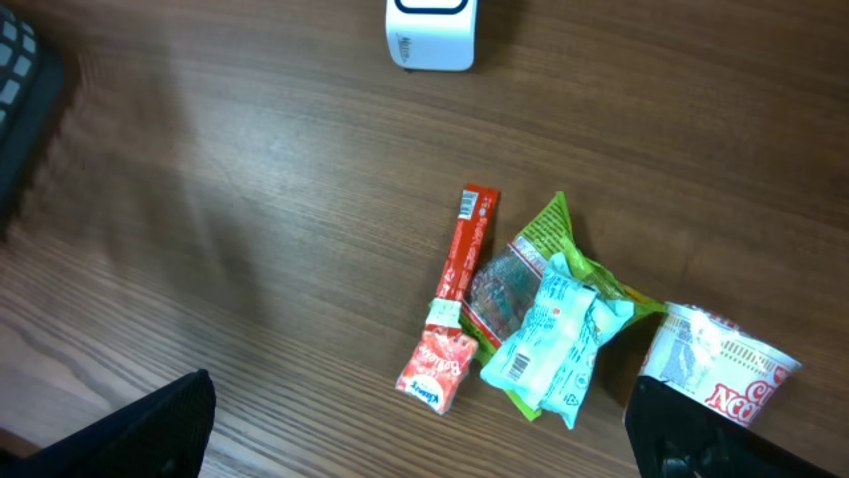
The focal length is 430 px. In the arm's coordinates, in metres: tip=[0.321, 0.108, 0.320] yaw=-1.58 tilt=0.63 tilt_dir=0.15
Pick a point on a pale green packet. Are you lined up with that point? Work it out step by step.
Pale green packet: pixel (506, 283)
Where the gripper would land if lowered vertically: (460, 339)
Offset right in the image ≈ 0.042 m
Offset up in the image ≈ 0.049 m
Image right, in the arm's axes = (cos(yaw), sin(yaw)) = (cos(-1.58), sin(-1.58)) = (-0.009, -1.000)
Image up, in the arm's axes = (-sin(yaw), cos(yaw)) = (1.000, -0.009)
Move = offset right × image right + offset up × image up = 0.042 × (-0.009, -1.000) + 0.049 × (1.000, -0.009) = (0.049, -0.042) m
Target = tip + move = (0.321, 0.108) + (0.049, -0.042) = (0.370, 0.066) m
Length of the move = √(0.049² + (-0.042)²) = 0.065 m
Lined up (within 0.02 m)? 0.065 ≥ 0.02, so no
